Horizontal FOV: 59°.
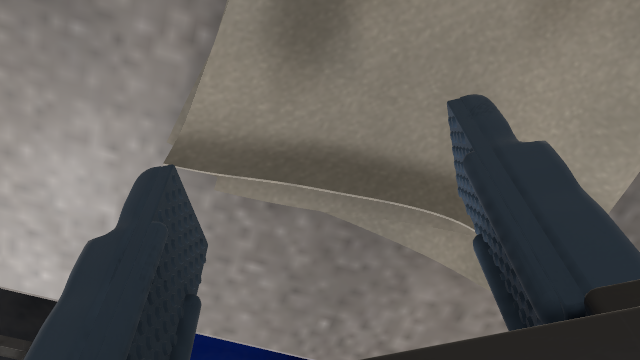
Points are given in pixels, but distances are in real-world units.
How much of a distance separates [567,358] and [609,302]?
2.0 centimetres

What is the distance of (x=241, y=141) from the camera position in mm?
197

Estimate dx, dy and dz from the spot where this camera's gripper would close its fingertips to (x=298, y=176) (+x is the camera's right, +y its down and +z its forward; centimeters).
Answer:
(-0.7, 0.0, 4.1)

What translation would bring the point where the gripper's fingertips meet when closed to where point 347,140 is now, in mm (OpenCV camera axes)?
(10, -13, 45)

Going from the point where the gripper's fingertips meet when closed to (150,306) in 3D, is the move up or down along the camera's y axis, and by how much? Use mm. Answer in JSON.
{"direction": "down", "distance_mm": 27}

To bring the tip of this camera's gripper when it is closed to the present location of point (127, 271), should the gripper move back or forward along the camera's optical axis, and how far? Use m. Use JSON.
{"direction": "back", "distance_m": 0.042}

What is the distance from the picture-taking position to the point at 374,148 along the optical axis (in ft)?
0.657

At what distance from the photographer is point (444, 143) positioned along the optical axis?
20.0 centimetres

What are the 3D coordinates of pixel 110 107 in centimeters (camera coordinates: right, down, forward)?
(-7.4, -2.5, 20.0)

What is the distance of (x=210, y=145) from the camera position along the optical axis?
7.70 inches

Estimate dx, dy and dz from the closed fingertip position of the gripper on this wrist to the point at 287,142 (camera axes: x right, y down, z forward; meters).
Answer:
(-0.011, -0.012, 0.044)

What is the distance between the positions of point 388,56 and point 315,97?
2.8 cm

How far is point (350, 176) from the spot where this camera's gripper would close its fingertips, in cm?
4.7

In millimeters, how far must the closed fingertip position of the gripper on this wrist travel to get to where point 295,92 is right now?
47

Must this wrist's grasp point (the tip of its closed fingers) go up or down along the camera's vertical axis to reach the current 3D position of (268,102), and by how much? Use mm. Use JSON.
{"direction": "up", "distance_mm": 25}

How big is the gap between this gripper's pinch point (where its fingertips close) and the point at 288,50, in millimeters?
51

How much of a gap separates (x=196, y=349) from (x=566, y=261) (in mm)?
1190

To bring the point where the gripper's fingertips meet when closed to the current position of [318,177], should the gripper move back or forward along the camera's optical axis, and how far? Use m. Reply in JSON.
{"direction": "forward", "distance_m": 0.042}

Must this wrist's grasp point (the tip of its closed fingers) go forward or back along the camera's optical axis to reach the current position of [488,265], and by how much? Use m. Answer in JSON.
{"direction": "back", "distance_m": 0.031}

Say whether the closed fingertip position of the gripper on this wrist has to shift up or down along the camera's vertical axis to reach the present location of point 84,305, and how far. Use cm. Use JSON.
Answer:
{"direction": "down", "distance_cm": 2.4}
